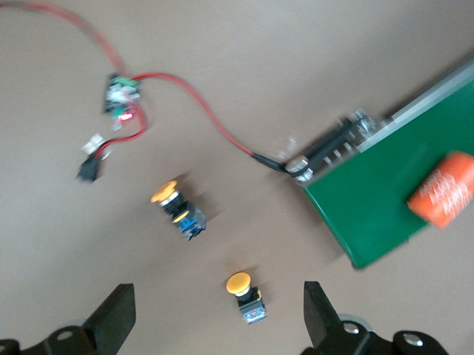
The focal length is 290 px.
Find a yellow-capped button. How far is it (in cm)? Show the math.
Location: (239, 281)
Edges: (226, 289), (249, 277)
Apparent span = sqrt((249 - 226)^2 + (289 - 277)^2) = 26 px
Physical span ≈ 3.9 cm
Depth = focal length * physical span / apparent span = 290 * 3.9 / 26 = 43.5 cm
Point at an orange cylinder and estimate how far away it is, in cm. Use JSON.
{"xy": [446, 191], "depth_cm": 33.9}
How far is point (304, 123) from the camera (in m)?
0.392
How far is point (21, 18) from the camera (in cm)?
32.3
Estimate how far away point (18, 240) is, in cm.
40.0
